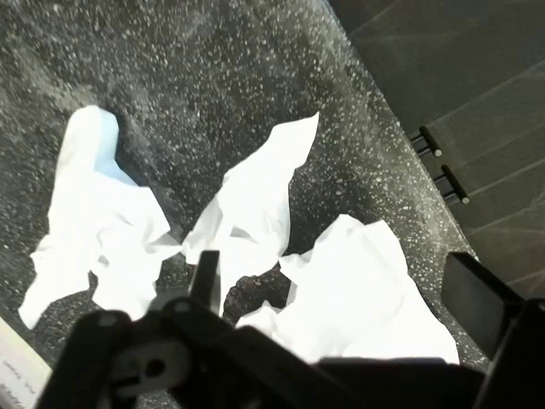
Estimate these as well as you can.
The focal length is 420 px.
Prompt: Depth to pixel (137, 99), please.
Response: About 33.5 cm

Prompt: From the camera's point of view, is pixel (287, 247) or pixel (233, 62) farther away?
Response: Pixel (287, 247)

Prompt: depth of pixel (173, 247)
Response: About 35.9 cm

